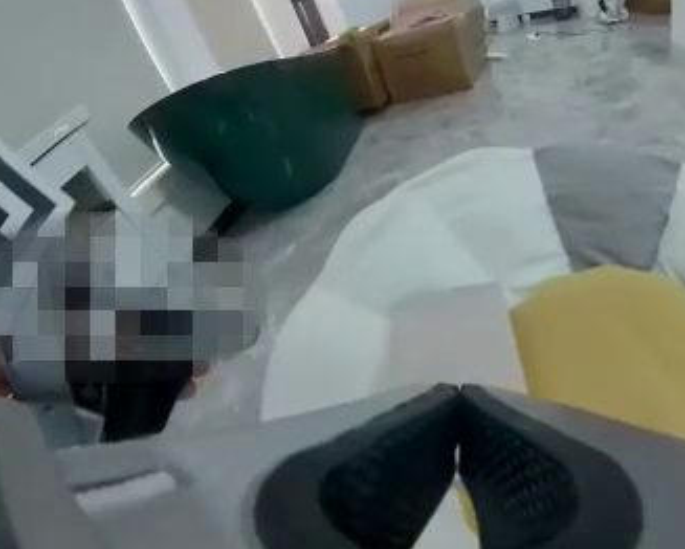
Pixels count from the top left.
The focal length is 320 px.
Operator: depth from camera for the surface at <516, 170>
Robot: 0.525 metres
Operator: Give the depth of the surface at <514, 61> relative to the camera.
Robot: 1.711 metres
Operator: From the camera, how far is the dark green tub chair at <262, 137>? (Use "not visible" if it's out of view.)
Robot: 1.260 metres
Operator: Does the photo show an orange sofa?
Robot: No
